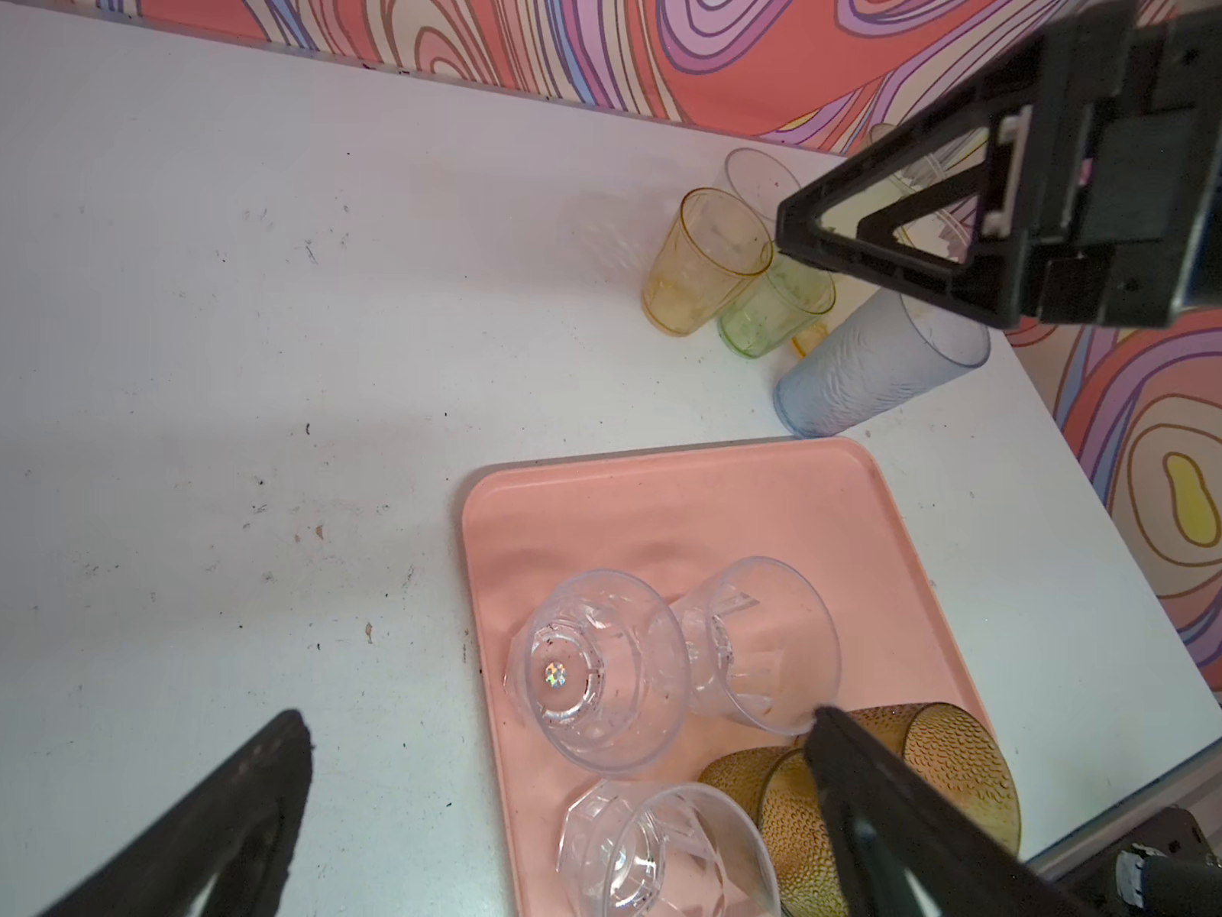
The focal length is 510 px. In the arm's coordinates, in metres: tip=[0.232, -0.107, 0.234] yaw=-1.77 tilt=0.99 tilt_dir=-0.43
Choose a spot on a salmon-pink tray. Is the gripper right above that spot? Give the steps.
Salmon-pink tray: pixel (664, 517)
Going straight down, the gripper lands at: (423, 736)
Gap right in the picture ≈ 0.159 m
Gap up in the picture ≈ 0.135 m
Picture right, in the arm's axes = (cos(yaw), sin(yaw)) = (cos(-1.77), sin(-1.77)) = (-0.198, -0.980)
Picture up, in the arm's axes = (-sin(yaw), cos(yaw)) = (0.980, -0.198)
Move = gap right * picture right + gap up * picture up = 0.159 * (-0.198, -0.980) + 0.135 * (0.980, -0.198) = (0.101, -0.183) m
Target = tip + move = (0.232, -0.107) + (0.101, -0.183) = (0.333, -0.290) m
Length of the move = sqrt(0.101^2 + (-0.183)^2) = 0.209 m
Lined up (within 0.02 m)? 0.209 >= 0.02, so no
